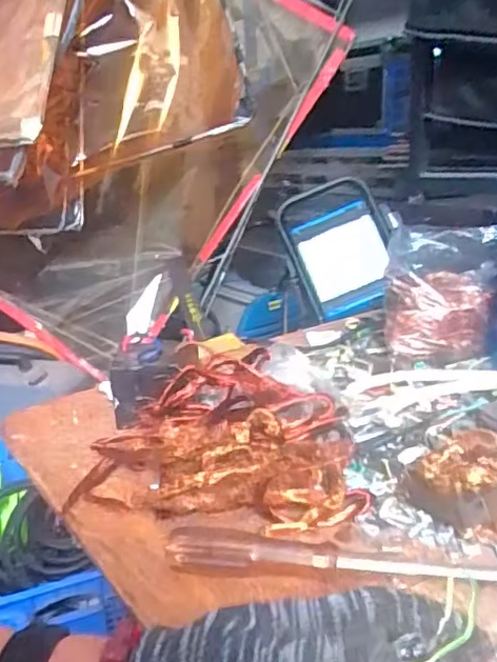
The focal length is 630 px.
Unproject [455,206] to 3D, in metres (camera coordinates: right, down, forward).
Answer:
(0.396, -0.238, 1.226)

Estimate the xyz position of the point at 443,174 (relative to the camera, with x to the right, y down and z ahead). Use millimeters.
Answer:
(376, -303, 1233)

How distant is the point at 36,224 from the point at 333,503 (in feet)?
4.349

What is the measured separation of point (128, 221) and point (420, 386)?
1279 mm

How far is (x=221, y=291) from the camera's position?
2162 millimetres

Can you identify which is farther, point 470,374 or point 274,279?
point 274,279

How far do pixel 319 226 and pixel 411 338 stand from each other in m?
0.717

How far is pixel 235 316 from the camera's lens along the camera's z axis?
2.153m

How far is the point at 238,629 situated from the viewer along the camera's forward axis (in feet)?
0.877

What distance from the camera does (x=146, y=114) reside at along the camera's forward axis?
1.657 meters

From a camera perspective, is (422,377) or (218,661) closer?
(218,661)

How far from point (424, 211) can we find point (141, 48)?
2.911 feet

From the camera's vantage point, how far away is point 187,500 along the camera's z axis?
0.479 m

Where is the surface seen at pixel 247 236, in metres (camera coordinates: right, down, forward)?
(-0.003, -0.368, 2.459)

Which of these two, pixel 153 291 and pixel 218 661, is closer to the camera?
pixel 218 661

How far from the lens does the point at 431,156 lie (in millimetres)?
1250

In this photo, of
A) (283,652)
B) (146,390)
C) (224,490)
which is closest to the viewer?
(283,652)

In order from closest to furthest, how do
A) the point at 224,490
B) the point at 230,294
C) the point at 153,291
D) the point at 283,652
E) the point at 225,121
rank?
1. the point at 283,652
2. the point at 224,490
3. the point at 225,121
4. the point at 153,291
5. the point at 230,294

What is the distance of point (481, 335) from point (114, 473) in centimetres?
42.7

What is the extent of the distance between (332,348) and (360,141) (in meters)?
1.909

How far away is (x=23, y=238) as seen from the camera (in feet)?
5.487

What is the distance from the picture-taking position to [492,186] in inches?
45.86

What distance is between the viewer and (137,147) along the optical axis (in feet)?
5.452
